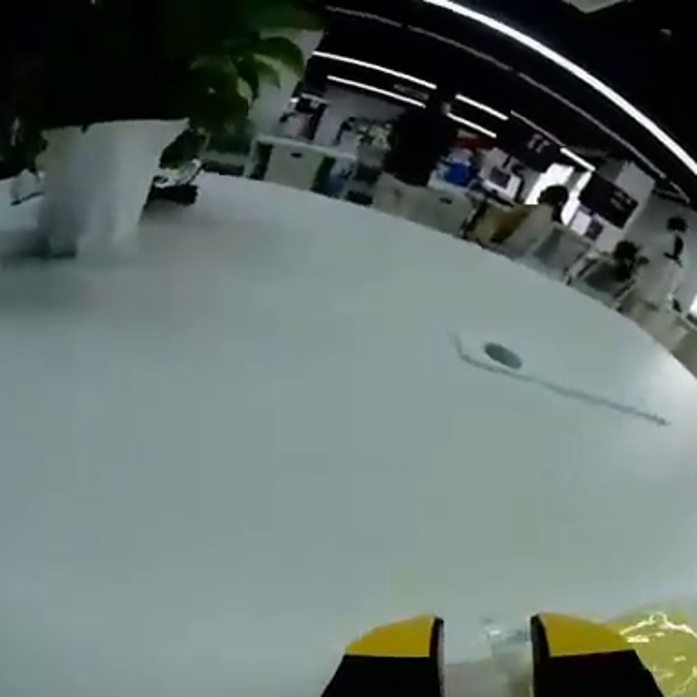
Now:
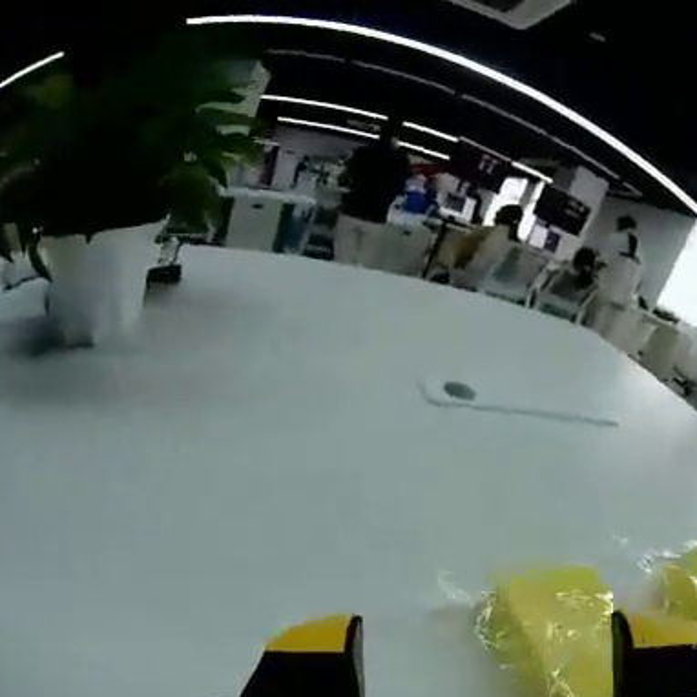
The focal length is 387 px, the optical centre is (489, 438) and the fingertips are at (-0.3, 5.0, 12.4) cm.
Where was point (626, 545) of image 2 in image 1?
[669, 558]
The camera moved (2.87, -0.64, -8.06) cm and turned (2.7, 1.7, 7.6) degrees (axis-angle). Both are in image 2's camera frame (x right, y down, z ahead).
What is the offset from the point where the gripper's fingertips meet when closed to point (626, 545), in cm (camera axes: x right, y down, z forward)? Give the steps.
Same point in image 1: (669, 558)
Lens distortion: too large to triangulate
Depth ~ 32.7 cm
Right of the camera ~ 12.4 cm
Down from the camera ~ 9.7 cm
Offset = (right, down, depth) - fingertips = (12.4, 9.7, 32.7) - (-0.3, 5.0, 12.4) = (12.7, 4.7, 20.3) cm
Between the fingers? no
